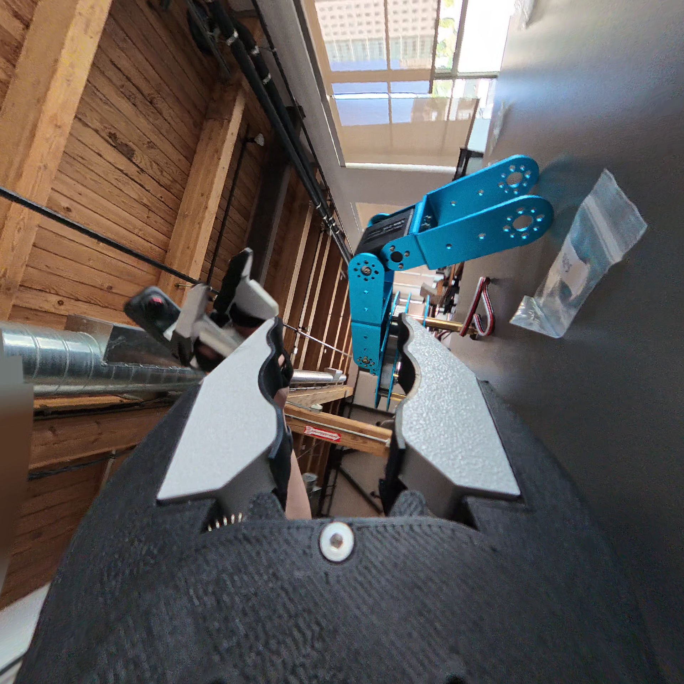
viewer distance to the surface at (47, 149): 1525 mm
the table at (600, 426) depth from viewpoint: 79 mm
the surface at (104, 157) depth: 2059 mm
